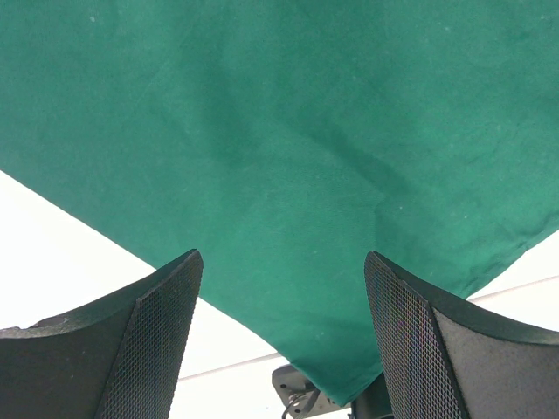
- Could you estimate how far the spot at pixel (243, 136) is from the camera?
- About 23.1 centimetres
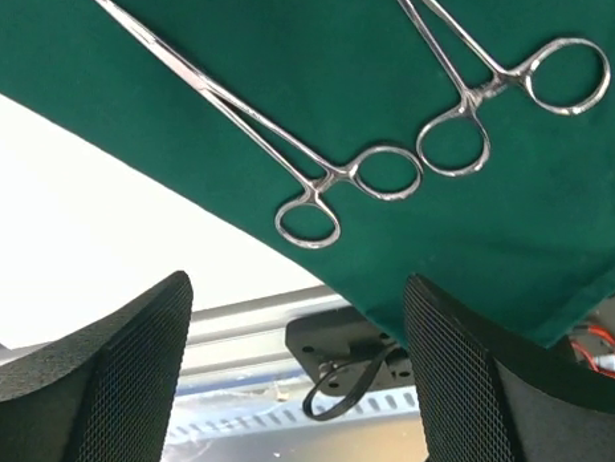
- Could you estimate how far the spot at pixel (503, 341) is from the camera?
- About 9.2 centimetres
